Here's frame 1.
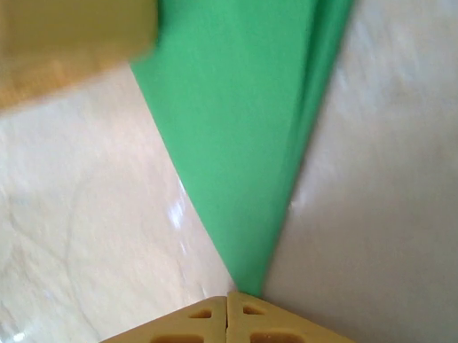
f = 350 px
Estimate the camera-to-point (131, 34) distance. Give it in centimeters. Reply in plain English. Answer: About 7.3 centimeters from the camera.
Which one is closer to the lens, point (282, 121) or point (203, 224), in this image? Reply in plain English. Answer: Point (282, 121) is closer to the camera.
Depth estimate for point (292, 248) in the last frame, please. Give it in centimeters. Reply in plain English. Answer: Around 7.7 centimeters.
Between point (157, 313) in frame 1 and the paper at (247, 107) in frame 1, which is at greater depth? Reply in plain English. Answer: My answer is point (157, 313) in frame 1.
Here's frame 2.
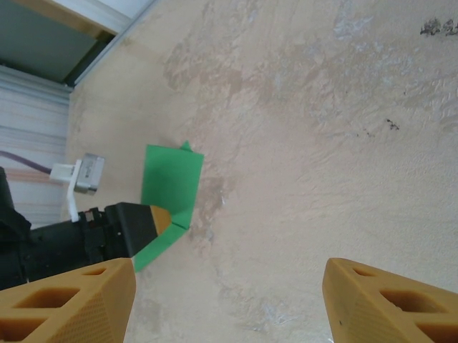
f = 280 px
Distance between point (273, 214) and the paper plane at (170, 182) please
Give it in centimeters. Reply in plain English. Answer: Roughly 17.5 centimeters.
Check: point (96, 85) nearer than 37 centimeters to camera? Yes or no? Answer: No.
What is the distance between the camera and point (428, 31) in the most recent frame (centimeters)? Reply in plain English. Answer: It's 20.2 centimeters away.
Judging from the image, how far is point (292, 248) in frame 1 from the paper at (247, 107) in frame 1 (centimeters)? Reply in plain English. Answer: The distance is about 3.2 centimeters.
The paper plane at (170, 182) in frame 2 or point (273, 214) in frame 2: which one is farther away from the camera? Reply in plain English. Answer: The paper plane at (170, 182) in frame 2 is deeper.
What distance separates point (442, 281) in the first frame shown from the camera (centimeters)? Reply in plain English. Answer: 6.0 centimeters.
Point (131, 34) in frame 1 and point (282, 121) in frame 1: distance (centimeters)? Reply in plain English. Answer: About 3.6 centimeters apart.
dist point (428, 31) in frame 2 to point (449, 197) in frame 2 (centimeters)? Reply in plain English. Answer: approx 12.0 centimeters
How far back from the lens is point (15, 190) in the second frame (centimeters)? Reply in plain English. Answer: I'd estimate 67.8 centimeters.
